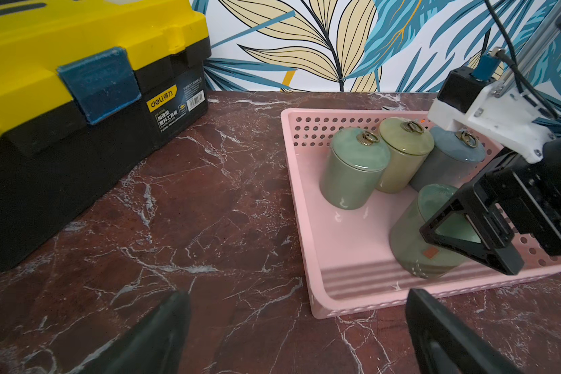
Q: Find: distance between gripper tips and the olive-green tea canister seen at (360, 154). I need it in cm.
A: 21.6 cm
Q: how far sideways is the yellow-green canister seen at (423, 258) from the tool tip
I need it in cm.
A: 14.5 cm to the right
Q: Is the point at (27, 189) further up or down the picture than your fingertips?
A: up
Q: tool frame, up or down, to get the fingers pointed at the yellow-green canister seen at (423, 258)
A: down
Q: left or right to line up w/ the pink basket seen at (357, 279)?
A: right
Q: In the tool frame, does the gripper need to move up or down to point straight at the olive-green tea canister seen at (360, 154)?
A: down
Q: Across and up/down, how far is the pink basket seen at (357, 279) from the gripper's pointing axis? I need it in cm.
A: 7.3 cm to the right and 14.8 cm down
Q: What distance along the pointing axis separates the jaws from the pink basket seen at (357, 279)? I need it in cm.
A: 12.8 cm
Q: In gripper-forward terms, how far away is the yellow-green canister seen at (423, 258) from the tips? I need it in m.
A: 0.127 m
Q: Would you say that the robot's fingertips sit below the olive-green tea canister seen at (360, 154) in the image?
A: yes
